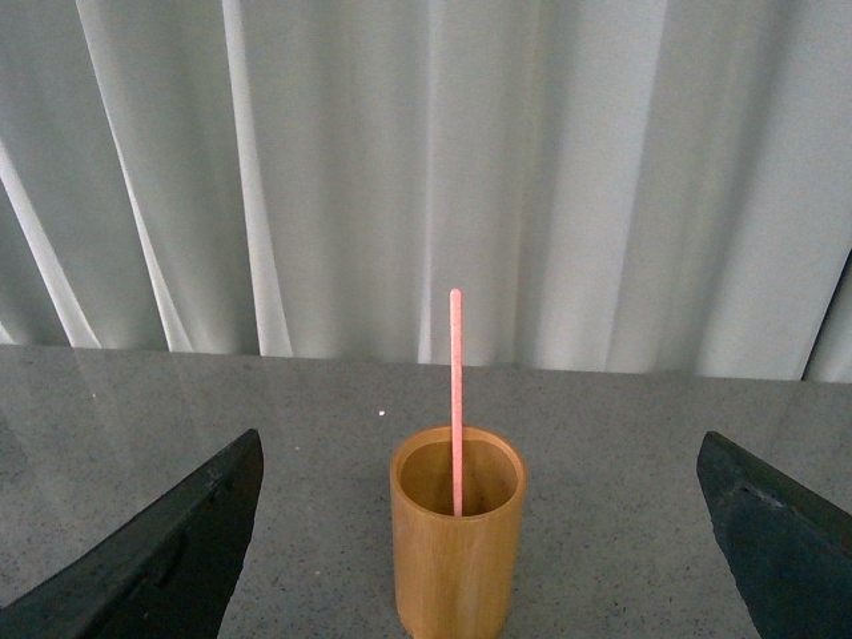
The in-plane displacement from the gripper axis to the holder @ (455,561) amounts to 8 mm right and 195 mm down.
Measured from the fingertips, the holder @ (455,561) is 227 mm away.
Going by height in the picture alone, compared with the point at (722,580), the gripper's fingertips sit higher.
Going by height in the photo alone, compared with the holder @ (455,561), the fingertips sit higher.
